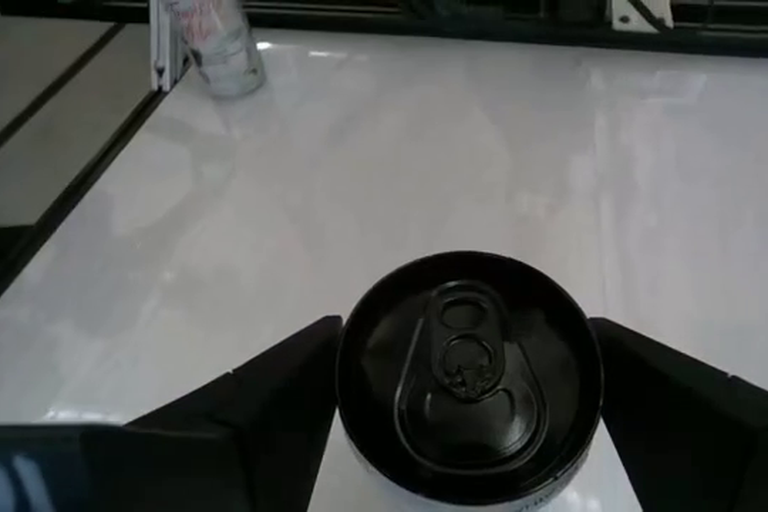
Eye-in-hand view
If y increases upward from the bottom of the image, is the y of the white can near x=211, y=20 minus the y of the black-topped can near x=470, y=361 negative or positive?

positive

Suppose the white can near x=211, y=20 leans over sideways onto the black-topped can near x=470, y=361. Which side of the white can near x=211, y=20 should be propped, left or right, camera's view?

right

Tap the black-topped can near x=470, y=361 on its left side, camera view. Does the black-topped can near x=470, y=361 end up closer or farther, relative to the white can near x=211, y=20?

farther

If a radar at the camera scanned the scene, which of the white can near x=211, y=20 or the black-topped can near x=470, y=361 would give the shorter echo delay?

the black-topped can

